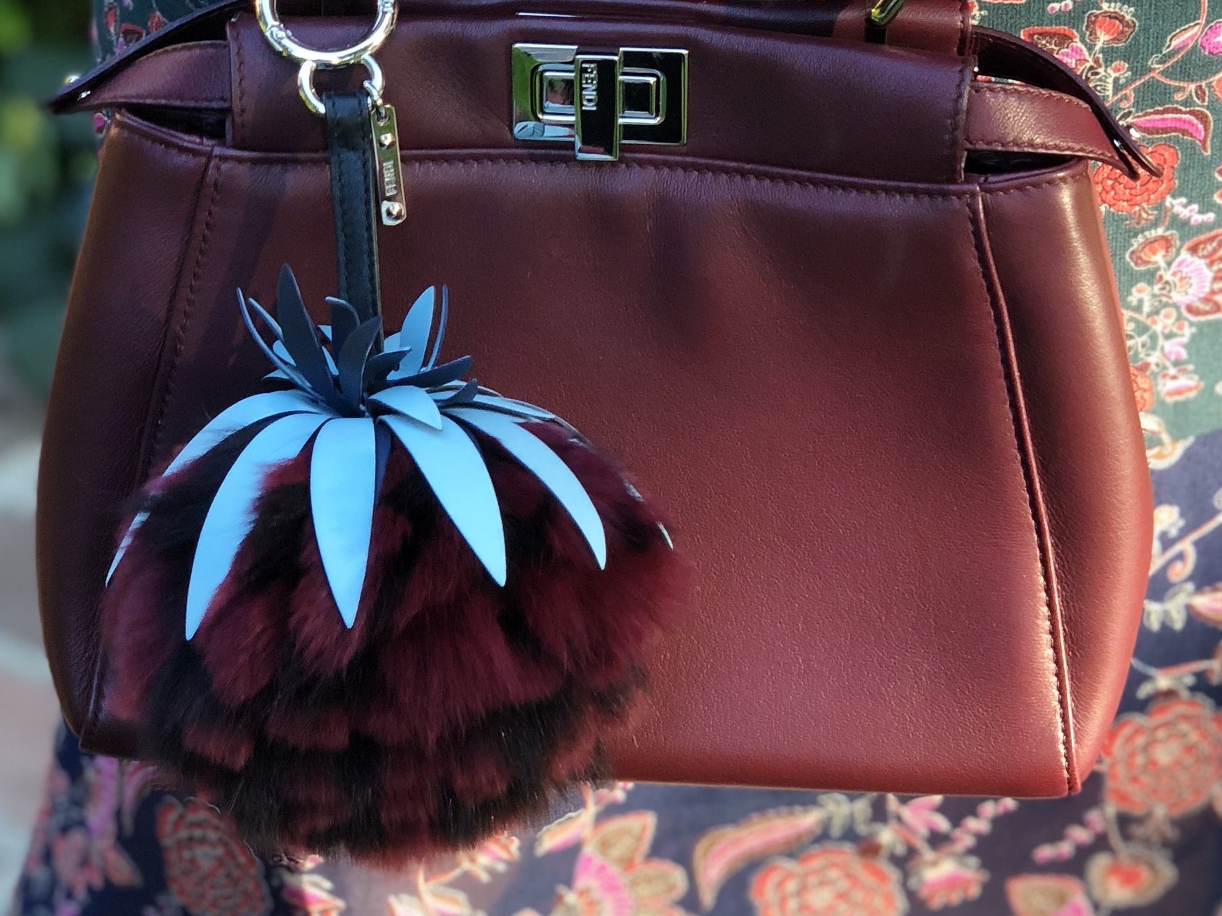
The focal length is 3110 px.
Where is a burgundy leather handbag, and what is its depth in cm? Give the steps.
Pixel: (687, 337)
Endpoints: (59, 103), (1146, 496)
Span in pixels = √((1146 - 59)² + (496 - 103)²) = 1156 px
True span ≈ 24.6 cm
Depth = focal length × true span / span in pixels = 3110 × 24.6 / 1156 = 66.2 cm
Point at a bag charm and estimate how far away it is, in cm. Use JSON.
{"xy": [378, 550], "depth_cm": 60.7}
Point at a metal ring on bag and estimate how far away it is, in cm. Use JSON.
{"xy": [329, 54], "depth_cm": 63.8}
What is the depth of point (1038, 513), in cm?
66.7
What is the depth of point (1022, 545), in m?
0.667
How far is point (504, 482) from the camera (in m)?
0.616
